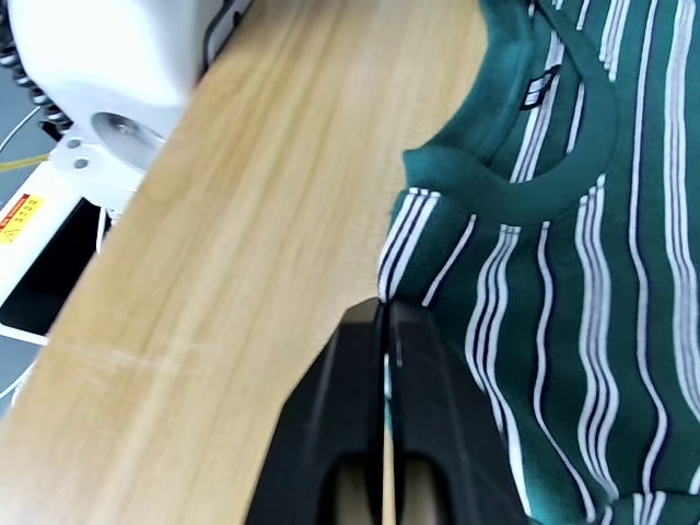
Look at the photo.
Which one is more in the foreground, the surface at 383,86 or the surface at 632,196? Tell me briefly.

That's the surface at 632,196.

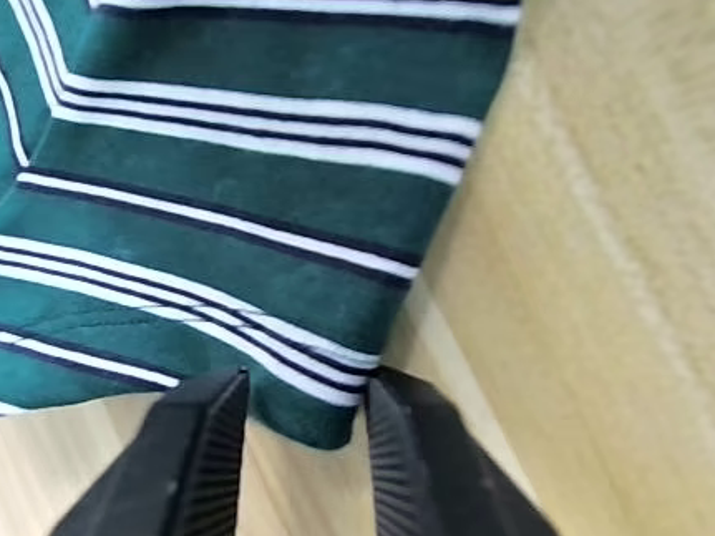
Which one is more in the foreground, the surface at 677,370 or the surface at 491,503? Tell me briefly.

That's the surface at 491,503.

